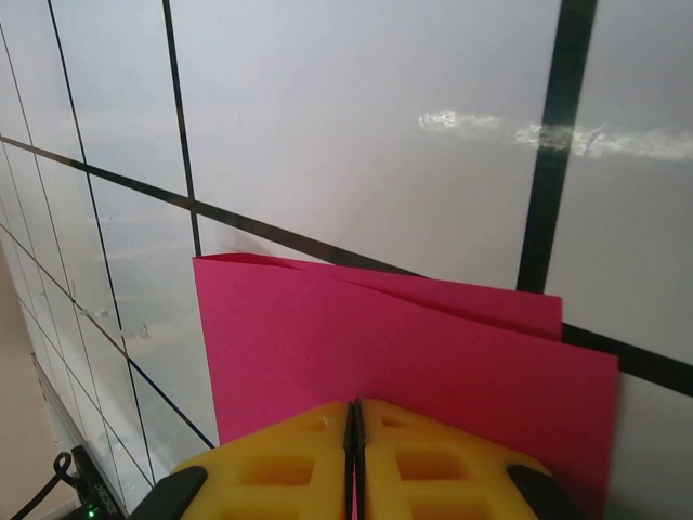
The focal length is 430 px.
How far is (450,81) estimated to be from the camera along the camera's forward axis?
0.197ft

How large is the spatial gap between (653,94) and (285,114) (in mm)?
63

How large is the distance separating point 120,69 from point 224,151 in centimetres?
6.4

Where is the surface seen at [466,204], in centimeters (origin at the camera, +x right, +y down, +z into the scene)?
(1.8, -0.9, 6.4)

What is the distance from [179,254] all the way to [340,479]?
0.105 meters

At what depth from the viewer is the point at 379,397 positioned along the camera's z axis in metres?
0.087

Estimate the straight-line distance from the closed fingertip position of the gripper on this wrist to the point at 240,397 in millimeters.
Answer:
44

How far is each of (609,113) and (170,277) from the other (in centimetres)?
14.3

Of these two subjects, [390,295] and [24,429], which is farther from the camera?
[24,429]

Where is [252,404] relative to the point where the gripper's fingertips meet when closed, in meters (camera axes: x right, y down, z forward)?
(-0.028, 0.005, 0.027)

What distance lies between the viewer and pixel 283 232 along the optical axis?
9.8 centimetres

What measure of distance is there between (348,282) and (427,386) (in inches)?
0.97

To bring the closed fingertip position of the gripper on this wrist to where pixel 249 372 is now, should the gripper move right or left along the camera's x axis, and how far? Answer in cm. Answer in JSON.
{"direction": "left", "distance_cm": 2.8}

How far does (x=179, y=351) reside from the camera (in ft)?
0.550

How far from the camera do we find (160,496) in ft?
0.186

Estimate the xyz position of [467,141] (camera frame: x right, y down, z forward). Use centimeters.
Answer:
(1.7, -1.8, 6.1)

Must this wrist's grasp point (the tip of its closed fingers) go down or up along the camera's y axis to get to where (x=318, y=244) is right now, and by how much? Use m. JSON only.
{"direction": "up", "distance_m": 0.039}

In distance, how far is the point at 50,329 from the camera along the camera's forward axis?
0.407 meters

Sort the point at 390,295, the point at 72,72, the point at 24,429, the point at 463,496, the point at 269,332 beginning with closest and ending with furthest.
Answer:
the point at 463,496 < the point at 390,295 < the point at 269,332 < the point at 72,72 < the point at 24,429

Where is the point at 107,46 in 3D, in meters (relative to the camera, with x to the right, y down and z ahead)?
(-0.079, -0.072, 0.140)

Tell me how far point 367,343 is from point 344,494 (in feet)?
0.097

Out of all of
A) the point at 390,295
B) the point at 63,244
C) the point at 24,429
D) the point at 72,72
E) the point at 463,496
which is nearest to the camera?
the point at 463,496

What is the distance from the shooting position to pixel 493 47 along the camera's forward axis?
2.16 inches

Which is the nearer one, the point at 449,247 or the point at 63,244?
the point at 449,247

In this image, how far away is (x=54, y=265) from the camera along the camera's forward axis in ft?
1.011

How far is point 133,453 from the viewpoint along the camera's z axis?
28.6cm

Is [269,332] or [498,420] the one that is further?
[269,332]
